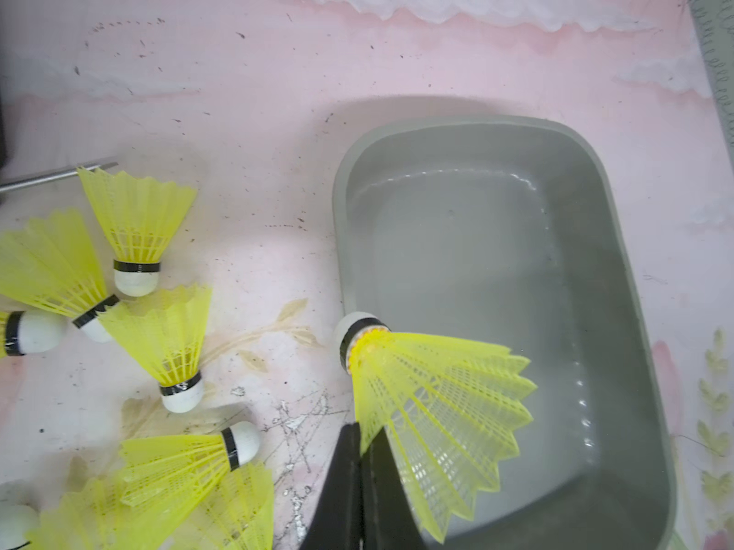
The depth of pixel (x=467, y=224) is 12 in.
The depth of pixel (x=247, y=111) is 10 in.
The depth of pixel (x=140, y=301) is 9 in.
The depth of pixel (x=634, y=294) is 11 in.
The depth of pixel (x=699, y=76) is 17 in.
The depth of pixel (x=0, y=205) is 8 in.
